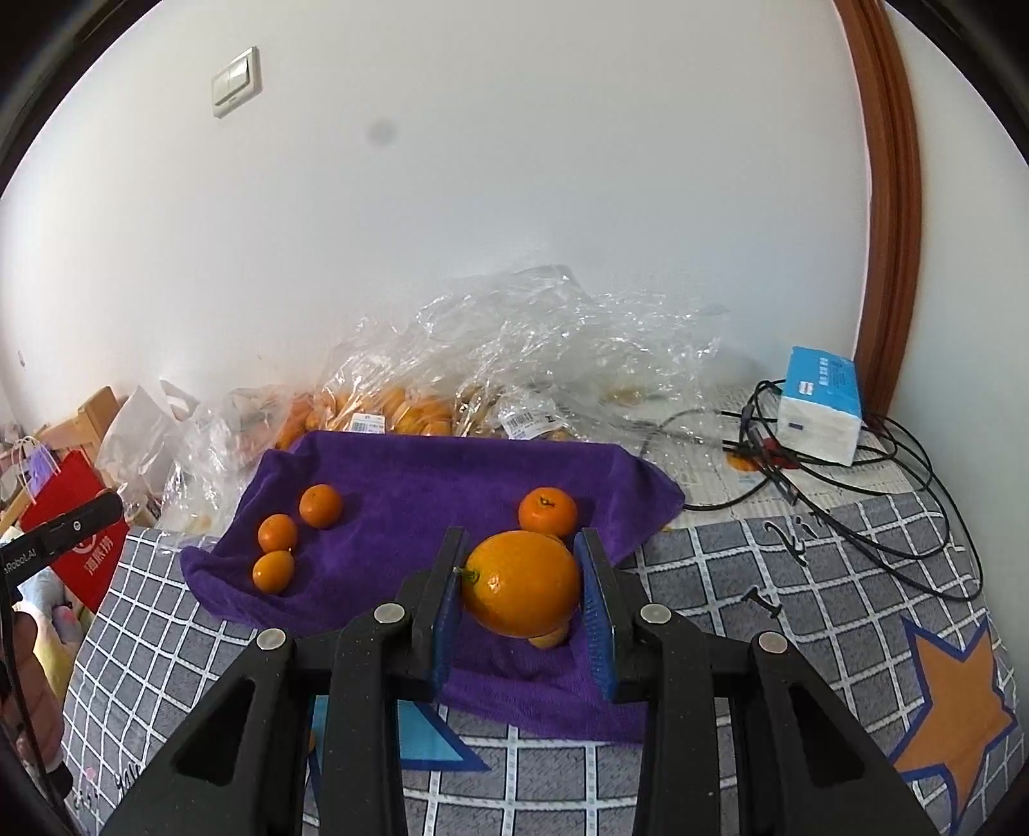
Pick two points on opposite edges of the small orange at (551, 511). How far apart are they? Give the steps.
Actual size ≈ 4.3 cm
Endpoints: (520, 504), (578, 518)
Size in pixels = √((578 − 520)² + (518 − 504)²) = 60 px
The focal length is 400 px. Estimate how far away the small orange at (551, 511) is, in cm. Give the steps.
Depth = focal length × actual size ÷ size in pixels = 400 × 4.3 ÷ 60 = 28.7 cm
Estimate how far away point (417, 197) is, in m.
0.37
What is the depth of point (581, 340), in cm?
36.8
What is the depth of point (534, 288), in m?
0.40
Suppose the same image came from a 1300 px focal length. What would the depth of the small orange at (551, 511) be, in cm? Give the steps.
Depth = focal length × actual size ÷ size in pixels = 1300 × 4.3 ÷ 60 = 93.2 cm
